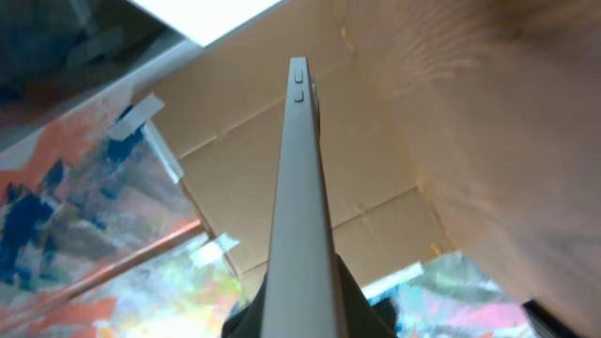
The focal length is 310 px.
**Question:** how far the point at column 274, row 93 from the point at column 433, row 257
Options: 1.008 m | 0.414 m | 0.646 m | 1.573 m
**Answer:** 0.646 m

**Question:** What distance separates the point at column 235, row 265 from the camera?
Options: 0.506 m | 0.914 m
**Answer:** 0.914 m

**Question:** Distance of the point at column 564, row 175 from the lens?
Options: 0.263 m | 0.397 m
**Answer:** 0.263 m

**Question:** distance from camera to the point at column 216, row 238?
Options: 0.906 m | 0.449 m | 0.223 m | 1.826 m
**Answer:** 0.906 m

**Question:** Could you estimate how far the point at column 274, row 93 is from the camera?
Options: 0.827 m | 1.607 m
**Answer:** 0.827 m

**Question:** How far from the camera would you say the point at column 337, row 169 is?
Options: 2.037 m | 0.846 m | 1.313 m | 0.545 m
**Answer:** 0.846 m

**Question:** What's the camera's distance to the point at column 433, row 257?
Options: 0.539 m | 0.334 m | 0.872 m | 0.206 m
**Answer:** 0.872 m

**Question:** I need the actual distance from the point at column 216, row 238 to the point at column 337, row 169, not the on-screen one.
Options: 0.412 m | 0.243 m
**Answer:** 0.412 m

